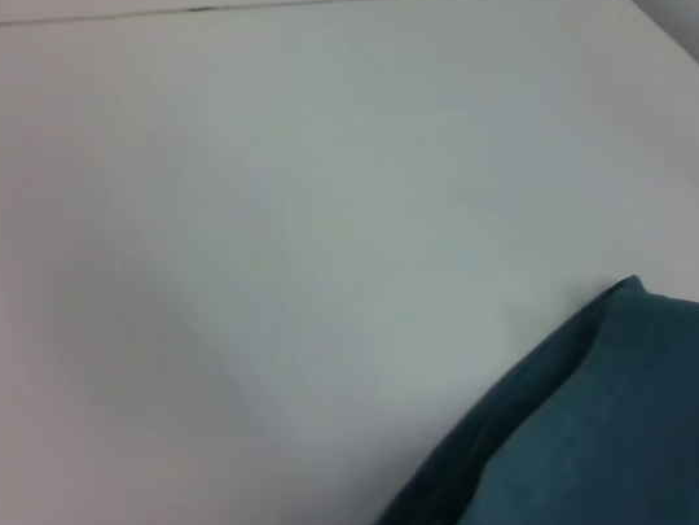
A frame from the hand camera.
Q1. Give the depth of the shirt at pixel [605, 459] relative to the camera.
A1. 30.9cm.

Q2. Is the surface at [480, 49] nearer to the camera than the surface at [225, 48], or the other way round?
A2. The surface at [225, 48].

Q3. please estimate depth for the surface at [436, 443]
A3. 29.5cm.

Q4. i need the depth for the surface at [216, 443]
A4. 25.2cm.

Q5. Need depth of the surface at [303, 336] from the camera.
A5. 29.7cm.

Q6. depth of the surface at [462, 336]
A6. 33.9cm.

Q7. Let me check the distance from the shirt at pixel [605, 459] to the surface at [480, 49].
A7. 30.3cm.

